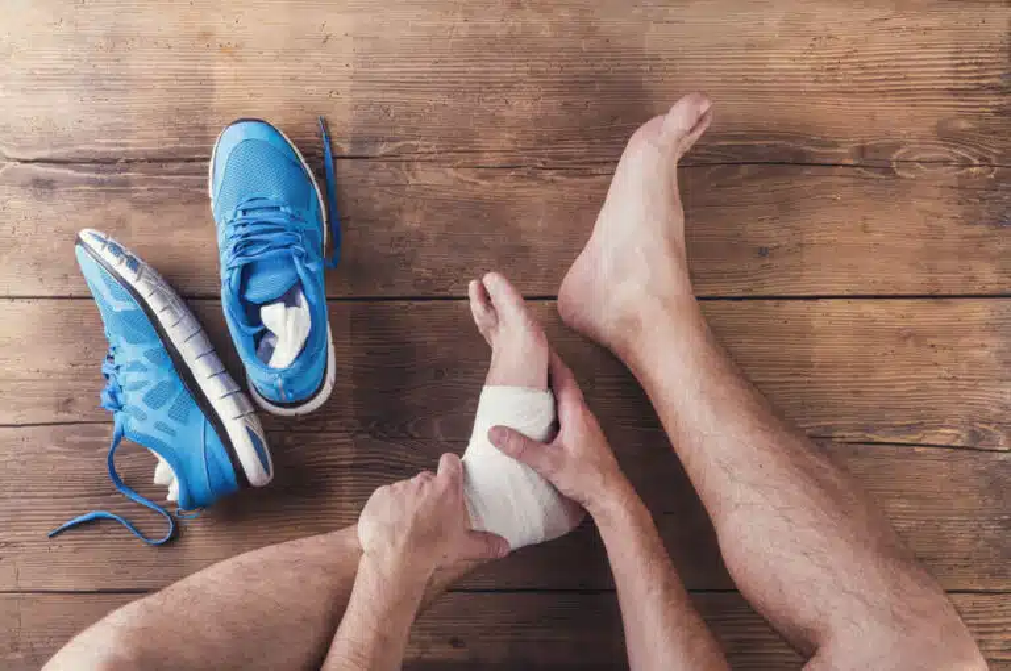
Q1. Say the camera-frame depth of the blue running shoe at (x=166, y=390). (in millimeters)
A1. 816 mm

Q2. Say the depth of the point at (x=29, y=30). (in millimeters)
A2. 858 mm

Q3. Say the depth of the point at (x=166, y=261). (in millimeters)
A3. 854 mm

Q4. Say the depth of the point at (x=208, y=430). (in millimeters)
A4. 812 mm

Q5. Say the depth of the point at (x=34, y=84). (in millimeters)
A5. 858 mm

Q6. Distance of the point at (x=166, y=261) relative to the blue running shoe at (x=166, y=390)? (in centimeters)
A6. 13.1 cm

